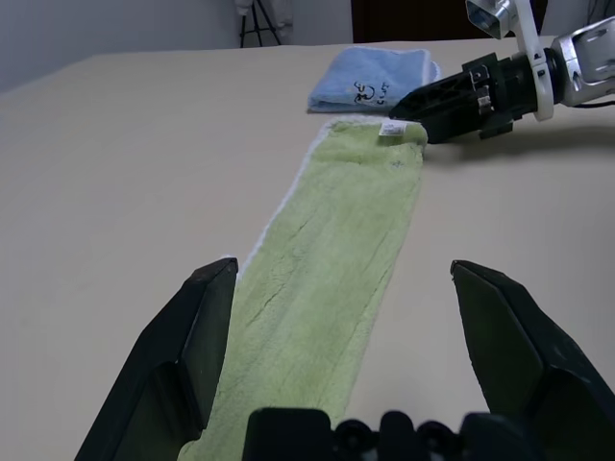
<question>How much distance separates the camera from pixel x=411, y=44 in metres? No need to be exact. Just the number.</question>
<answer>0.71</answer>
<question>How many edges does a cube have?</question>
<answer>Twelve edges</answer>
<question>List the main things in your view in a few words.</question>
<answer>Green towel, blue towel, table, robot arm, grippers, tripod</answer>
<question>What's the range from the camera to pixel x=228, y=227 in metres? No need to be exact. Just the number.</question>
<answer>0.35</answer>
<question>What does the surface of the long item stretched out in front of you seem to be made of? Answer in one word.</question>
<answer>Fabric</answer>
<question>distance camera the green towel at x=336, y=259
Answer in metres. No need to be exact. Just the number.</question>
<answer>0.28</answer>
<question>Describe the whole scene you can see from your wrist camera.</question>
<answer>A long green towel lies across a pale tabletop, running away from the open gripper in the foreground. Another robot arm reaches in from the right, with its gripper near the towel's far end. A folded light blue towel rests behind it, and part of a tripod shows in the background.</answer>
